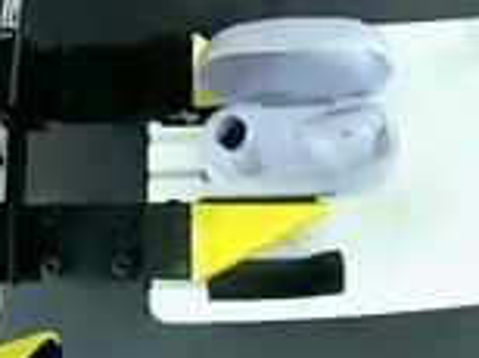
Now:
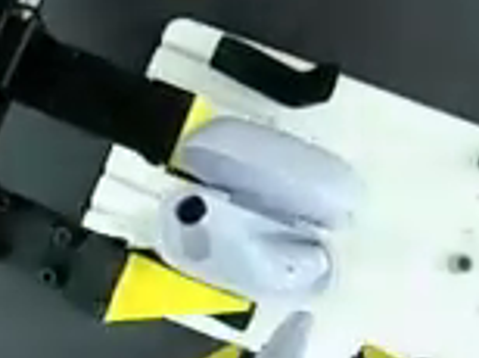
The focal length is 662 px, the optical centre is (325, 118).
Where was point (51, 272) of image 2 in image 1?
[124, 259]
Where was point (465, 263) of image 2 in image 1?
out of view
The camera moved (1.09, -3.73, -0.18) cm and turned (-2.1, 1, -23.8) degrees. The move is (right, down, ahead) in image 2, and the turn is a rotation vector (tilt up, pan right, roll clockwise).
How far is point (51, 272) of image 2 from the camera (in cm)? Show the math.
In image 1: (124, 259)
Lens distortion: too large to triangulate
Estimated depth ≈ 16.5 cm
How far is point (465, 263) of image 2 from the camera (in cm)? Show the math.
In image 1: out of view, so can't triangulate
Estimated depth ≈ 34.0 cm
